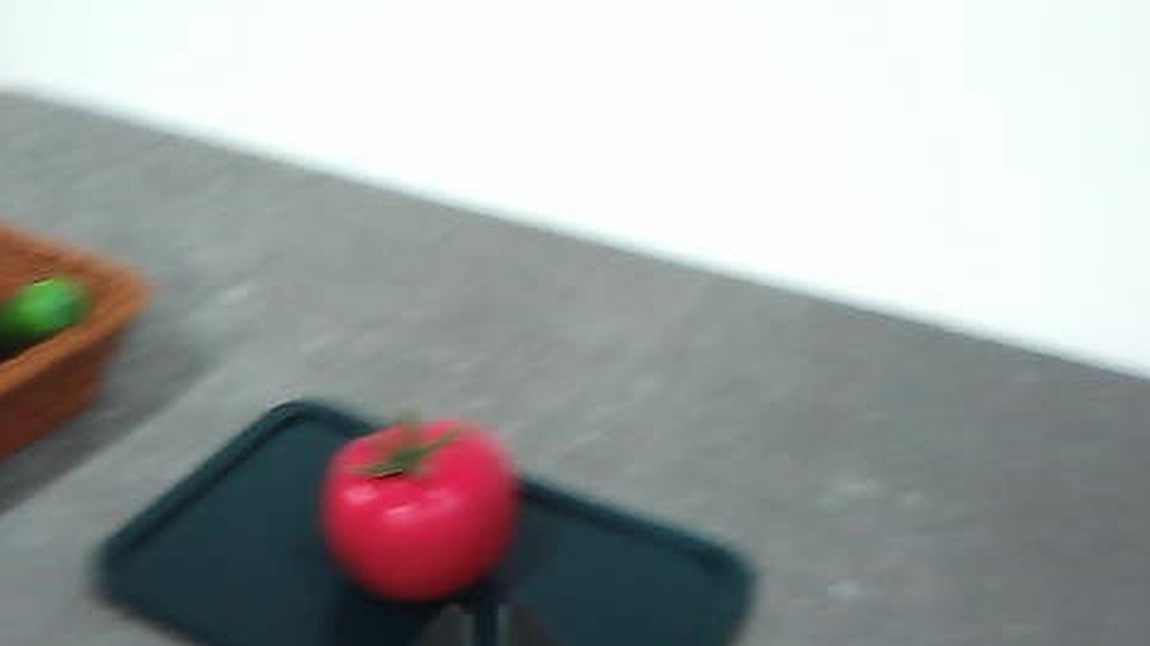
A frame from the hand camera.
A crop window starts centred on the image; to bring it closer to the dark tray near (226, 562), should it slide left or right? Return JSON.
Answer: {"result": "left"}
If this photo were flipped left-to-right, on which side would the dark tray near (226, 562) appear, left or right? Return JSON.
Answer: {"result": "right"}
